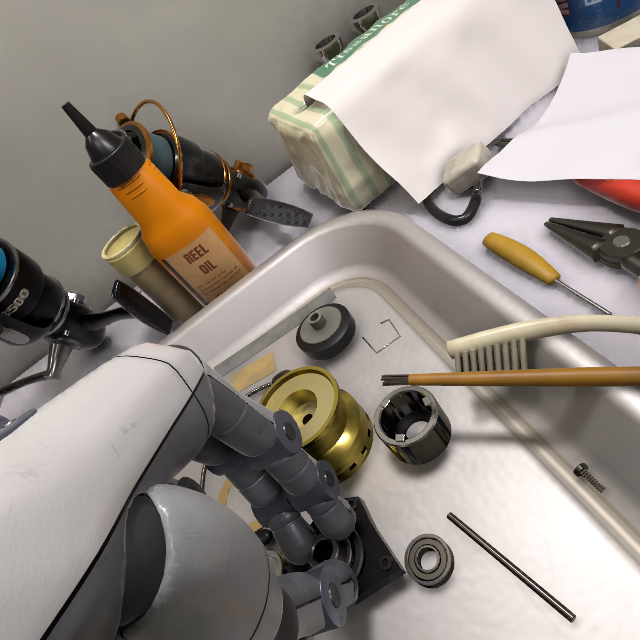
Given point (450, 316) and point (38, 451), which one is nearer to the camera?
point (38, 451)

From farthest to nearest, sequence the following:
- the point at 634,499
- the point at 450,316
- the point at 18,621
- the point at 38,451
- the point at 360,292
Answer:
the point at 360,292 > the point at 450,316 > the point at 634,499 > the point at 38,451 > the point at 18,621

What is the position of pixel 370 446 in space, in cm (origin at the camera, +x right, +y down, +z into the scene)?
(2.2, 5.5, 21.8)

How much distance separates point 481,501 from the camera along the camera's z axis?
18.2 centimetres

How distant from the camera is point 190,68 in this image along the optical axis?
388mm

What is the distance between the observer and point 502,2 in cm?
30.5

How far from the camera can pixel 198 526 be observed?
9.4 centimetres

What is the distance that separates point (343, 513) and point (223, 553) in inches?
3.56

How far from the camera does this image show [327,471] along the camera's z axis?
179mm

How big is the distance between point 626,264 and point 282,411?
15.4 cm

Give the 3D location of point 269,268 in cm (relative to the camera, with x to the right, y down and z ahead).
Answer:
(-3.1, -3.2, 31.0)

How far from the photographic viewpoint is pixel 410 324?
254mm

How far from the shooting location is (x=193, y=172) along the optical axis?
339 millimetres

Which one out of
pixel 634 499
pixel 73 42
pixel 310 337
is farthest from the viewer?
pixel 73 42

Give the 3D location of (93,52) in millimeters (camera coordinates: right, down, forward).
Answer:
(-163, -192, 361)

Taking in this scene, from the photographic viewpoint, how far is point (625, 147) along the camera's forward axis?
0.242 meters

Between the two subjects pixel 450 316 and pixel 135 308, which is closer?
pixel 450 316

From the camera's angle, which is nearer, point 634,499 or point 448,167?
point 634,499

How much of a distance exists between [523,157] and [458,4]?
0.354ft

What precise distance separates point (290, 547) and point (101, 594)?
117 mm

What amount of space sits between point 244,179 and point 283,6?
5.45 inches

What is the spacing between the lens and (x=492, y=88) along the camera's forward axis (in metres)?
0.314

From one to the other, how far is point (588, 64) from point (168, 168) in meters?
0.269
